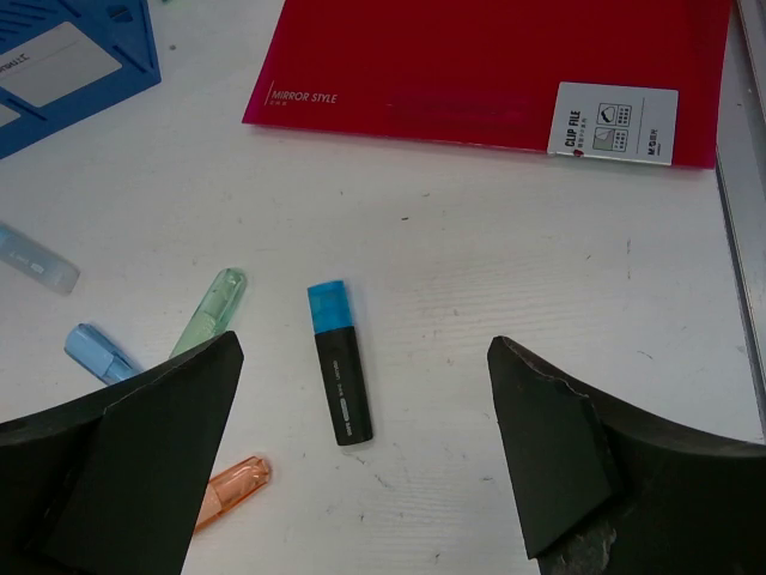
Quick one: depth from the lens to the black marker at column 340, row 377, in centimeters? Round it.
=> 30
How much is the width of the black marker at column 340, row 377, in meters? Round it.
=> 0.03
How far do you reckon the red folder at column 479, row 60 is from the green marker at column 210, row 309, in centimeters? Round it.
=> 26
